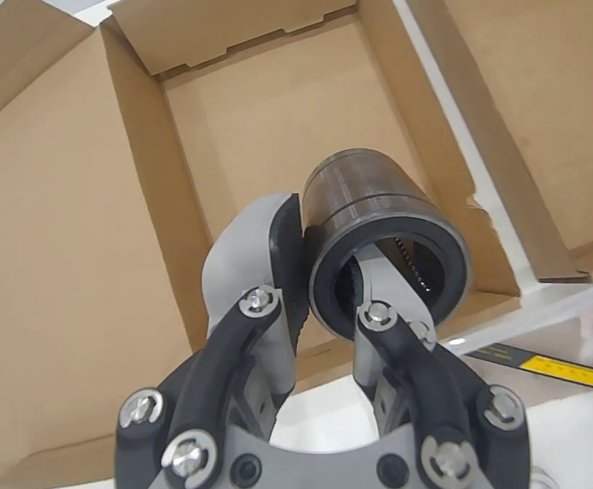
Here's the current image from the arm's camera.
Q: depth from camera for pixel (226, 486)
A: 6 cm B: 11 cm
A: A
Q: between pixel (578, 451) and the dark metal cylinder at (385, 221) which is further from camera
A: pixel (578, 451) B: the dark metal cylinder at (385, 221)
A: A
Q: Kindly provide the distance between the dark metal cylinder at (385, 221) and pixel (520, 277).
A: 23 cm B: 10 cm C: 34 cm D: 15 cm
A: A
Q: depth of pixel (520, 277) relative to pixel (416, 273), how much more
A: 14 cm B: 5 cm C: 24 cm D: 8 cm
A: A
